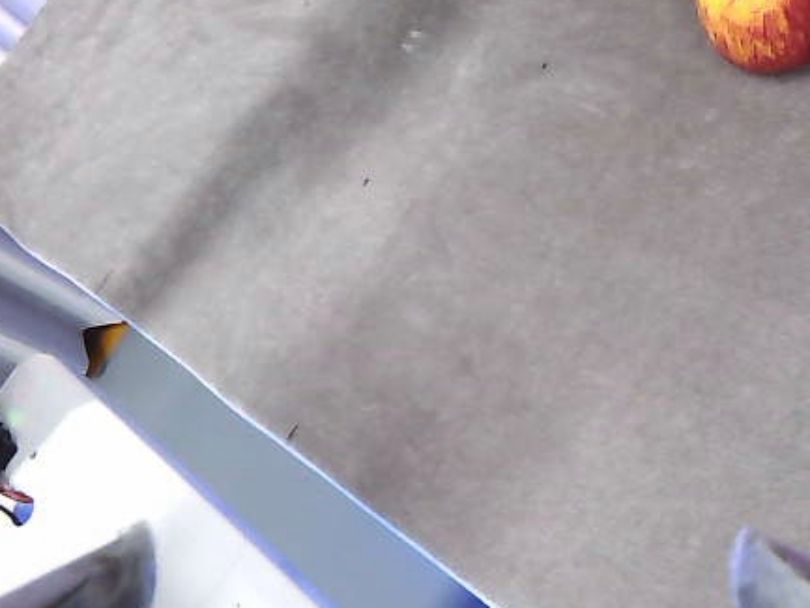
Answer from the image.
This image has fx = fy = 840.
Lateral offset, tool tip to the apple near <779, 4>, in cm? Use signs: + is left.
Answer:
-13.7
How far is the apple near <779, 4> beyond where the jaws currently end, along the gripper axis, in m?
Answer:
0.271
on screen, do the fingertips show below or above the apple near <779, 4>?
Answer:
below
